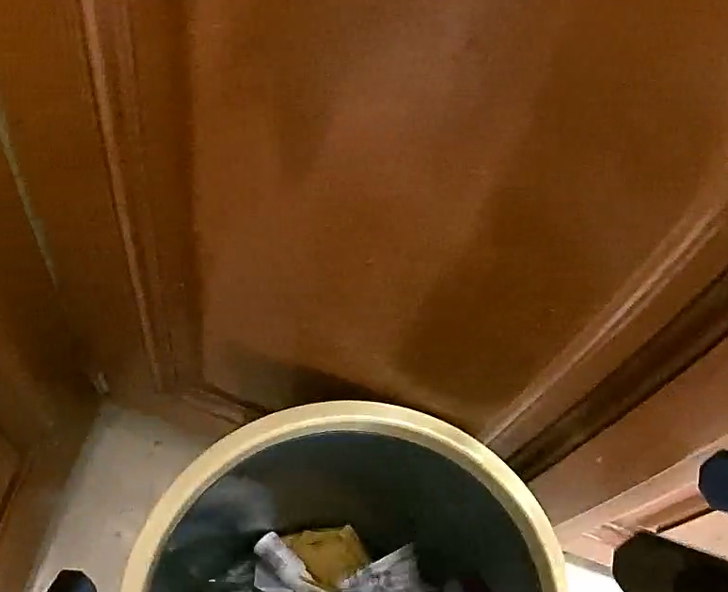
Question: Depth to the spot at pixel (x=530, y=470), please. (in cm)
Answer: It's about 34 cm away.

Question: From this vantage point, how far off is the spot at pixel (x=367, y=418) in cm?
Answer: Approximately 30 cm.

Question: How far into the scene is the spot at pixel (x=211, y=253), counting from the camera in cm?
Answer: Roughly 28 cm from the viewpoint.

